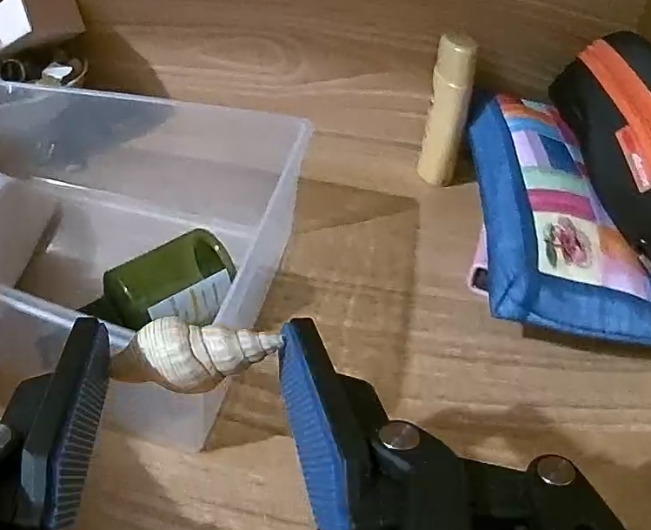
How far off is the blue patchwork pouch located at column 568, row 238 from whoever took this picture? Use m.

0.243 metres.

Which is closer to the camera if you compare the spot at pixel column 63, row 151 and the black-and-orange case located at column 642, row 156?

The black-and-orange case located at column 642, row 156.

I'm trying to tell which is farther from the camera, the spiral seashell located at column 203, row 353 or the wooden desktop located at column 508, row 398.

The wooden desktop.

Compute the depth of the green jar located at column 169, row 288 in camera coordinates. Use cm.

22.5 centimetres.

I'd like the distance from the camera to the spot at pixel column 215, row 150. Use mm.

291 millimetres.

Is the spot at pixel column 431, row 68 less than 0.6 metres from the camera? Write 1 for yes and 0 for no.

1

